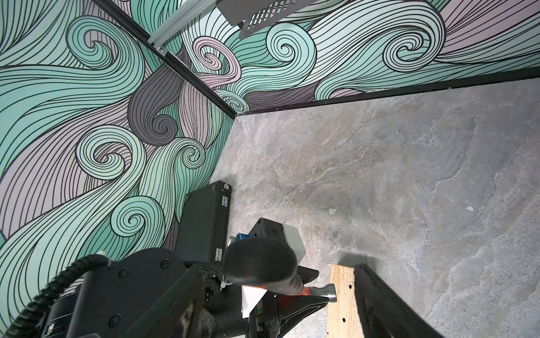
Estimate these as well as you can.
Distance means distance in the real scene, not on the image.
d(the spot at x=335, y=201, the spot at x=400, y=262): 6.7 inches
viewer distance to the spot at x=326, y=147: 21.9 inches
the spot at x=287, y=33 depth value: 19.4 inches
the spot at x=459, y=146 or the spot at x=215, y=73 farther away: The spot at x=215, y=73
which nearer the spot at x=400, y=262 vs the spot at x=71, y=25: The spot at x=400, y=262
